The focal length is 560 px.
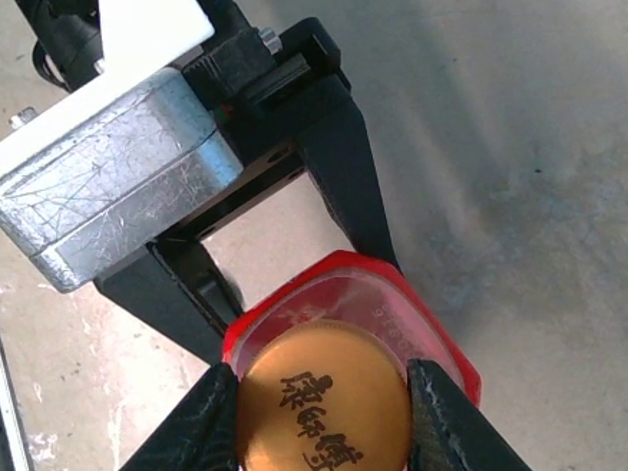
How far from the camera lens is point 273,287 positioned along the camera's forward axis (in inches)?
12.58

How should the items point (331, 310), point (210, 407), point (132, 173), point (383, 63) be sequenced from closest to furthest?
point (210, 407), point (132, 173), point (331, 310), point (383, 63)

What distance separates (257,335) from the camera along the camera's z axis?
0.144 meters

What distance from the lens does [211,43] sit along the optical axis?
10.8 cm

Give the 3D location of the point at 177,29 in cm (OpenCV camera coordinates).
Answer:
(-2.5, -3.7, 10.0)

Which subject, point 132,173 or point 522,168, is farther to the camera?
point 522,168

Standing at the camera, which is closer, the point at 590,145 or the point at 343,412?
the point at 343,412

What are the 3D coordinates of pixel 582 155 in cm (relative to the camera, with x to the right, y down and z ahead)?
(15.0, -4.4, 30.9)

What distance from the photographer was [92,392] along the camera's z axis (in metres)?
0.325

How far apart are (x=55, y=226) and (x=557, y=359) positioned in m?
0.270

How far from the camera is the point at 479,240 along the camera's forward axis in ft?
1.016

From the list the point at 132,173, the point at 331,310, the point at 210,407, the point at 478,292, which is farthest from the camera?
the point at 478,292

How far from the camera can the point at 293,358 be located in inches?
3.59

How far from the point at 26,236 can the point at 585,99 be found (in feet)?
1.005

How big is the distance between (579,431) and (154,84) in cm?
28.1

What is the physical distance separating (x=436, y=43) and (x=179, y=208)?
0.883 feet

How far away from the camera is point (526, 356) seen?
0.977ft

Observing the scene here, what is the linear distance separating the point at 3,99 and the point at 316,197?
0.716 feet

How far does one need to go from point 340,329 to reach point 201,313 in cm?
8.7

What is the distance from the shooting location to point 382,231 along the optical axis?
0.171m

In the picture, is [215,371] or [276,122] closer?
[215,371]

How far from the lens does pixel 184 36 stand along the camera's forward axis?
10.0cm

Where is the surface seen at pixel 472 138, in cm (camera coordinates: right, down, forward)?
(9.1, -5.5, 31.8)
